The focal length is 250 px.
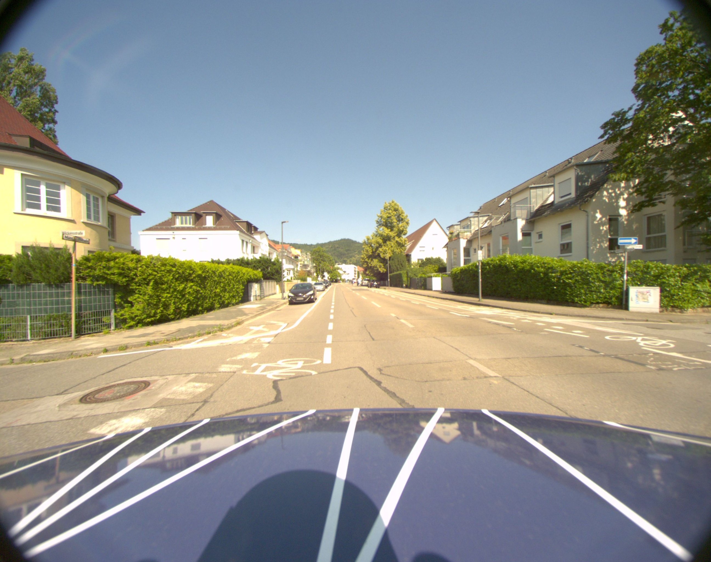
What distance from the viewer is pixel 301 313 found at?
12.7 m

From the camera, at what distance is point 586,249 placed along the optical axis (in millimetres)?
16250

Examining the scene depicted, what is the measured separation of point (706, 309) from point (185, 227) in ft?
142

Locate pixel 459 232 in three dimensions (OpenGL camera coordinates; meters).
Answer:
(12.35, 6.21, -30.20)

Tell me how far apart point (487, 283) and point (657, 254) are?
31.5 ft

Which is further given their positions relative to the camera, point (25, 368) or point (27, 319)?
point (27, 319)

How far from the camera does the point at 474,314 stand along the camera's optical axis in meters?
11.6

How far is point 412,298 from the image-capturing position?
20.9 m

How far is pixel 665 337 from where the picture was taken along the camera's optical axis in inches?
272

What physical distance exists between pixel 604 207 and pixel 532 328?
551 inches

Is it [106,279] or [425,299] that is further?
[425,299]

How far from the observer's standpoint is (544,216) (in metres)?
18.8

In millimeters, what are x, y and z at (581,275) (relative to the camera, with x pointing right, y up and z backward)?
(10552, 365, -11725)

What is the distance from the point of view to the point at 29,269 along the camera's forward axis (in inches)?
249

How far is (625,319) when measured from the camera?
960cm

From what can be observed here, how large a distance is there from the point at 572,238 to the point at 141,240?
146ft

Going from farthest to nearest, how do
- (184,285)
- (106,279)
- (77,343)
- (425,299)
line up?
(425,299) → (184,285) → (106,279) → (77,343)

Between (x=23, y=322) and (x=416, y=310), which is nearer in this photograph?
(x=23, y=322)

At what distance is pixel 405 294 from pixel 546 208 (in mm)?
13648

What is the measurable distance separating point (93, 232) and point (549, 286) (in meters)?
23.6

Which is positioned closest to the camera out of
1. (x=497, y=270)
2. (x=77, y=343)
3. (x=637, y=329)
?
(x=77, y=343)

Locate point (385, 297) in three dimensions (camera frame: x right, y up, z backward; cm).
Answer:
(257, -123, -2252)

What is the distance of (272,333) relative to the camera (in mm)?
8132
